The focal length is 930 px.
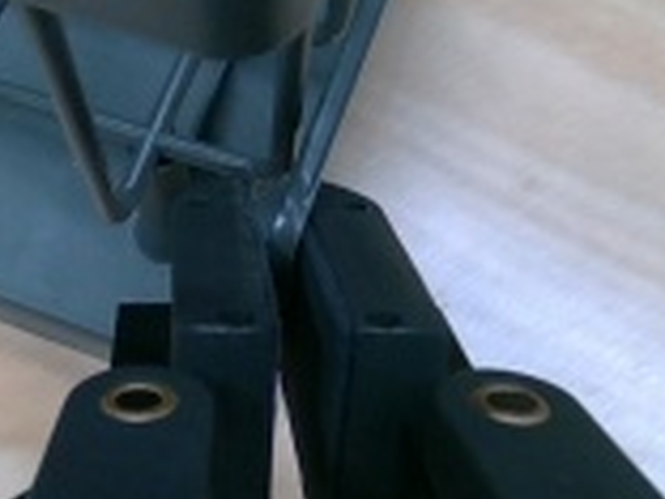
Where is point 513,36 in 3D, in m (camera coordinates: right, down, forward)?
(0.032, -0.039, 0.173)

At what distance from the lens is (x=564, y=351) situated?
6.01 inches

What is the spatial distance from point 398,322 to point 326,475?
15 mm

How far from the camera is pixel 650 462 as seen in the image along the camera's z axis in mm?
148

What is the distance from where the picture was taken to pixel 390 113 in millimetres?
165

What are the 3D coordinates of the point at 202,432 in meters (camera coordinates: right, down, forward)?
(-0.009, 0.013, 0.066)

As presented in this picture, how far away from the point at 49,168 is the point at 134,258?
0.061ft

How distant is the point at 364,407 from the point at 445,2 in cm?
11.4

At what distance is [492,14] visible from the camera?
174 mm

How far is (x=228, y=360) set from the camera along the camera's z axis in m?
0.076

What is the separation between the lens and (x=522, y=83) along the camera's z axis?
0.170m

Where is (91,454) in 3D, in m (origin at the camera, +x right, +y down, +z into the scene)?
(-0.017, 0.014, 0.063)

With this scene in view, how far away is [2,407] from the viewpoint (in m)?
0.140

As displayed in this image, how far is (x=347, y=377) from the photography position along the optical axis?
0.256 feet

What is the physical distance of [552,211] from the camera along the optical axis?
0.161 metres
